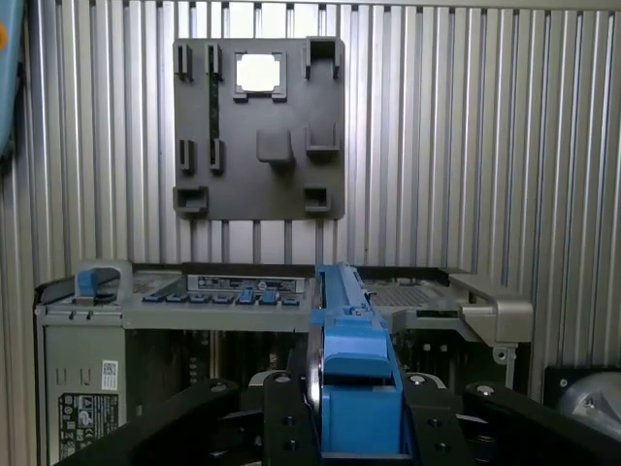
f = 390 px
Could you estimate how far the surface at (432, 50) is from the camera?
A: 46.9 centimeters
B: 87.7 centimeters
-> A
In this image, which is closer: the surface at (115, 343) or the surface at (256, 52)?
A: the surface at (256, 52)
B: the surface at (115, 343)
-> B
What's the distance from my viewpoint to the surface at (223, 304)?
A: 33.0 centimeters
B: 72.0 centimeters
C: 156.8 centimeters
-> A
